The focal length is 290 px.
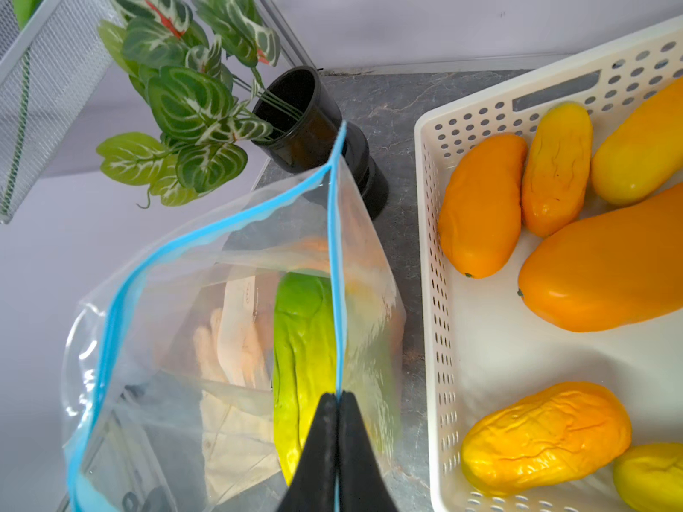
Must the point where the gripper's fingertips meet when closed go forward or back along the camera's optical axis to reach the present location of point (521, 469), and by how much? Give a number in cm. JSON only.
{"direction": "forward", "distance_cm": 10.9}

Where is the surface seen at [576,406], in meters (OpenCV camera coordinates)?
(0.160, 0.096, 0.203)

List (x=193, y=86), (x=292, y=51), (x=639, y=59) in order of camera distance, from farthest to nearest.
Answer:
(x=292, y=51) → (x=639, y=59) → (x=193, y=86)

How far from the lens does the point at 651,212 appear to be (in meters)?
0.212

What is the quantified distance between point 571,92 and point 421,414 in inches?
12.97

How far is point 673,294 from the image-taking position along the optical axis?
0.646 ft

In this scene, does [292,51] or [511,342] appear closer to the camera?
[511,342]

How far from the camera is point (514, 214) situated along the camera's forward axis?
26.2cm

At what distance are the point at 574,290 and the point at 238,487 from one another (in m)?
0.419

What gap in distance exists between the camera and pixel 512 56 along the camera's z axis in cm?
37.5

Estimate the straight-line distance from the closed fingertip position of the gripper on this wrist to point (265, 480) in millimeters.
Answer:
346

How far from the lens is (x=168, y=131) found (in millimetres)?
202

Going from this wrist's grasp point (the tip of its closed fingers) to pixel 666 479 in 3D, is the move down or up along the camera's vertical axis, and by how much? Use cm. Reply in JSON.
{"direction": "down", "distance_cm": 7.6}

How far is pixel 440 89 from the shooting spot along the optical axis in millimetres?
407

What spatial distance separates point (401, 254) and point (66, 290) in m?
0.525

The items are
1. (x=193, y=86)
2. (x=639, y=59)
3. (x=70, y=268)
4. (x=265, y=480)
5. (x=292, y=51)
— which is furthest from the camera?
(x=292, y=51)

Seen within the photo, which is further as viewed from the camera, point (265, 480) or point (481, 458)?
point (265, 480)

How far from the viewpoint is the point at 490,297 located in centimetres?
29.4

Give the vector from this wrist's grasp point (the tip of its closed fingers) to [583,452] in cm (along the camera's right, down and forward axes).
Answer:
(15.9, 7.0, 9.7)

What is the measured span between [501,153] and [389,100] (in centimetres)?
22.9

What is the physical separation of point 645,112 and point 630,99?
0.149 feet

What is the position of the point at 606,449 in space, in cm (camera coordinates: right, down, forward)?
(17.1, 11.7, 19.3)

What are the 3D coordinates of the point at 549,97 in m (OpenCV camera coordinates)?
(0.206, -0.147, 0.288)

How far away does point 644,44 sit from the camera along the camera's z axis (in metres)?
0.225

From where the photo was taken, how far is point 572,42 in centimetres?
34.7

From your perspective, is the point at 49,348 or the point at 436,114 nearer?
the point at 436,114

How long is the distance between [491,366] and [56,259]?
1.980 feet
